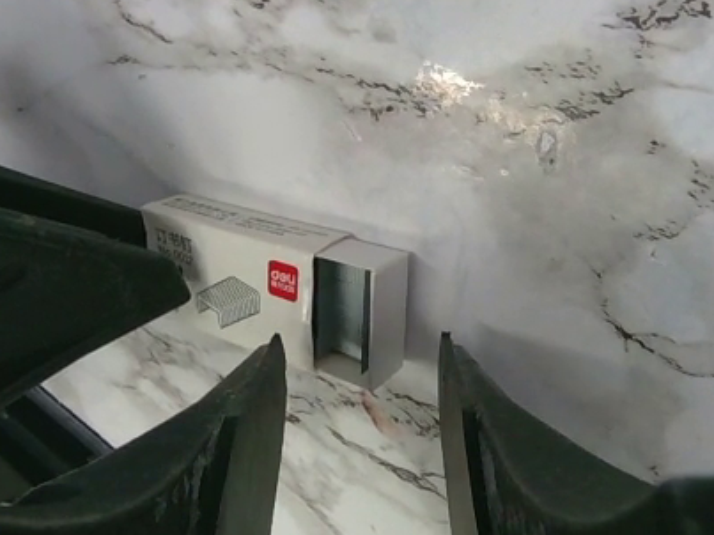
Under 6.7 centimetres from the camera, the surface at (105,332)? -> no
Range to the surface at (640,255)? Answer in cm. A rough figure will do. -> Estimated at 13 centimetres.
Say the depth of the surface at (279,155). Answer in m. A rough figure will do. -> 0.17 metres or so.
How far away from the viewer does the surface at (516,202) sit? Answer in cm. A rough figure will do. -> Somewhere near 14 centimetres.
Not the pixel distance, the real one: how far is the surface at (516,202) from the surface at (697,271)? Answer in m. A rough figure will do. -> It's about 0.04 metres.
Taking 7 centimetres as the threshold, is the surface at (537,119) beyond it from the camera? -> yes
